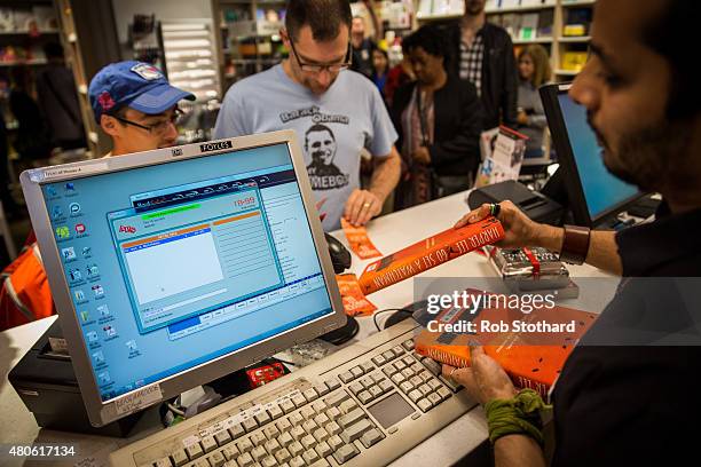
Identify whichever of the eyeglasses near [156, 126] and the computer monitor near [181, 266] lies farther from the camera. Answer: Of the eyeglasses near [156, 126] and the computer monitor near [181, 266], the camera is farther from the eyeglasses.
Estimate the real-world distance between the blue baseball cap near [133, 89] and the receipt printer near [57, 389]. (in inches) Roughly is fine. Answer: The blue baseball cap near [133, 89] and the receipt printer near [57, 389] are 29 inches apart.
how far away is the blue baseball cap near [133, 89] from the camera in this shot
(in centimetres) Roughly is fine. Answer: The z-distance from the camera to the blue baseball cap near [133, 89] is 134 centimetres.
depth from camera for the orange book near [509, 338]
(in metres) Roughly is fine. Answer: In this image, the depth of the orange book near [509, 338] is roughly 0.89 metres.
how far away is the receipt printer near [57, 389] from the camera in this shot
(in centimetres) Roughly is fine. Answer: The camera is separated from the receipt printer near [57, 389] by 80 centimetres.
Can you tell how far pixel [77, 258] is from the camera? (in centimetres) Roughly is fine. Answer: Pixel [77, 258] lies at roughly 75 centimetres from the camera.
